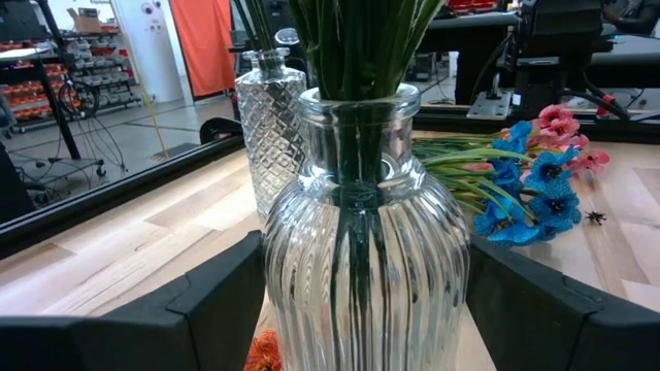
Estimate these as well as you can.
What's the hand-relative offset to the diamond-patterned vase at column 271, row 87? 53 mm left, 42 mm up, 146 mm forward.
